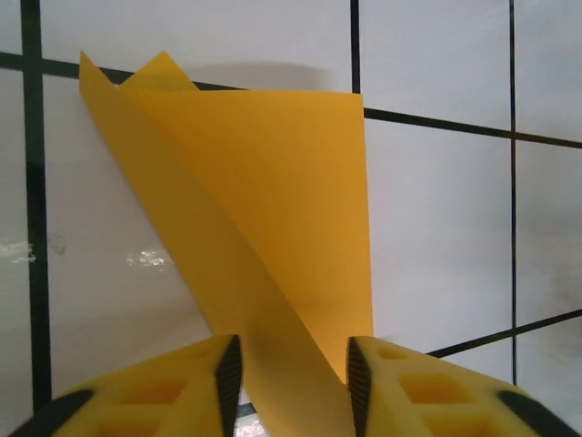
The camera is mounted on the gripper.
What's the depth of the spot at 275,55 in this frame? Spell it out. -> Twelve centimetres.
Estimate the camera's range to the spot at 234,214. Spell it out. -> Eleven centimetres.
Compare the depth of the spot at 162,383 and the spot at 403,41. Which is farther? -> The spot at 403,41.
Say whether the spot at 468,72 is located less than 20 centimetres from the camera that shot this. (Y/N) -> Y.
